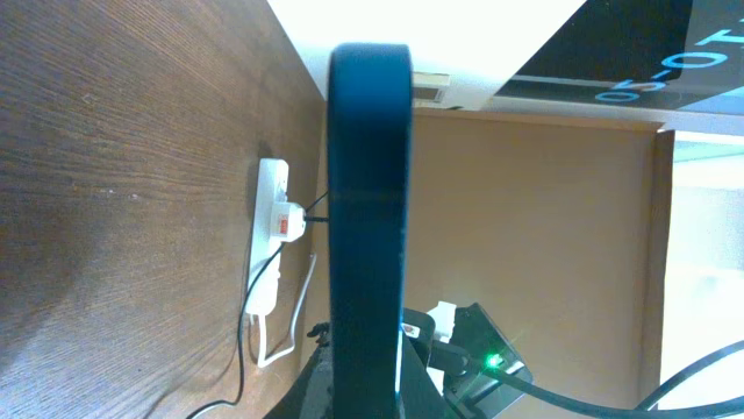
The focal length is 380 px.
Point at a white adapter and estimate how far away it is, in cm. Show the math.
Location: (277, 214)
Edges: (270, 312), (285, 162)
Size in the image = √((285 - 270)² + (312 - 162)²) = 151 px
Physical size ≈ 20.7 cm
Distance from the camera = focal length · physical size / size in the image = 380 · 20.7 / 151 = 52.1 cm
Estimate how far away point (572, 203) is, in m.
0.888
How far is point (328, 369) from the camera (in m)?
0.067
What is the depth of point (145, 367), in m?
0.282
